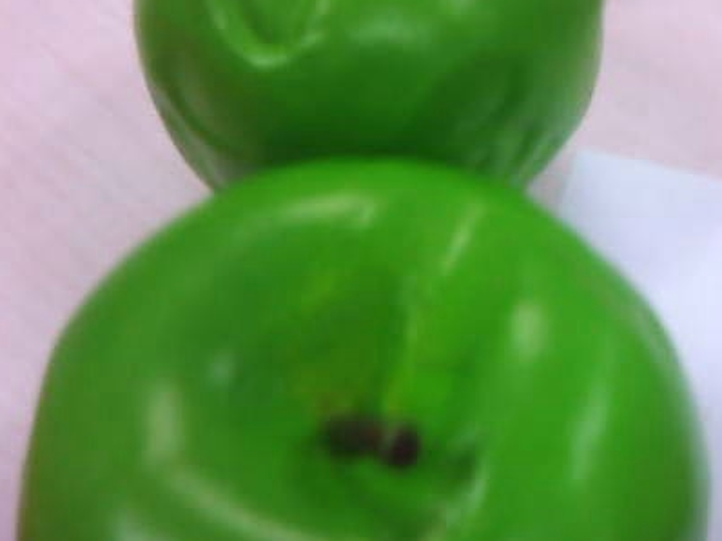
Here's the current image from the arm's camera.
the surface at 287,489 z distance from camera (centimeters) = 7.7
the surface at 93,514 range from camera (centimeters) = 7.8
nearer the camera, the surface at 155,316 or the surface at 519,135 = surface at 155,316
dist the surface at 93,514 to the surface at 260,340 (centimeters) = 2.2
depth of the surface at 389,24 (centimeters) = 10.9
